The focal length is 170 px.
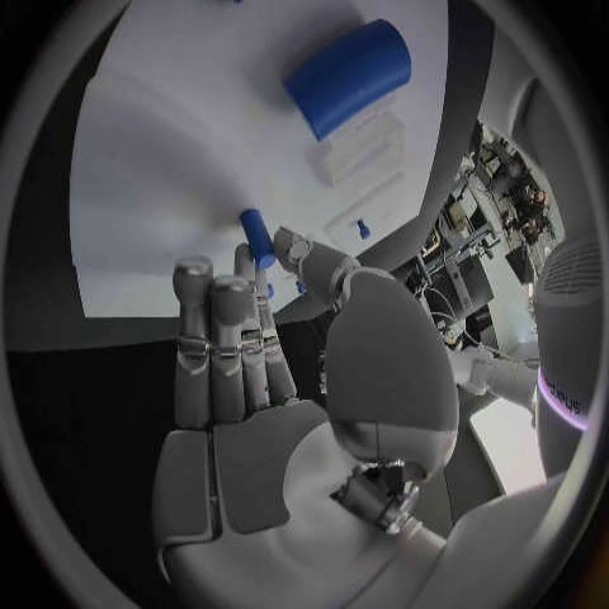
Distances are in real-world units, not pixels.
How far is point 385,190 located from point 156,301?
301 millimetres

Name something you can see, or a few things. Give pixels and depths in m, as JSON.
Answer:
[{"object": "small blue peg", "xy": [256, 237], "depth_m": 0.116}]

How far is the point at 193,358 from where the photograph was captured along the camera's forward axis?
71 mm

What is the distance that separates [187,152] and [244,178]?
0.142 feet

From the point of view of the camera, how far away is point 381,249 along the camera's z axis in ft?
1.235

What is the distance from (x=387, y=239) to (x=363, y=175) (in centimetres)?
22.8

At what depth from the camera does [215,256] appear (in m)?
0.161

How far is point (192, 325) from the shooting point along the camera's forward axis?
0.241 feet

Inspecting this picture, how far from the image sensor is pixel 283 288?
12.77 inches

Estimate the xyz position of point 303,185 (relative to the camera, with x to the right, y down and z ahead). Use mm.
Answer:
(3, -83, 135)

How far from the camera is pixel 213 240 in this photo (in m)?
0.142

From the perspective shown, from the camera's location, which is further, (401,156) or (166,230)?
(401,156)

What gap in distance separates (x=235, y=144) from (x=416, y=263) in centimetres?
151.6

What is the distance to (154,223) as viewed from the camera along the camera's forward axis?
0.093 metres

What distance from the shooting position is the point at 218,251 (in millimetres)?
158

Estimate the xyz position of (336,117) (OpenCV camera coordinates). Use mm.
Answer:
(18, -74, 64)

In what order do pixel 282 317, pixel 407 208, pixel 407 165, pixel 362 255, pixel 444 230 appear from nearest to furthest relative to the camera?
1. pixel 407 165
2. pixel 407 208
3. pixel 362 255
4. pixel 282 317
5. pixel 444 230

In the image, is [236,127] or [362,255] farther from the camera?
[362,255]
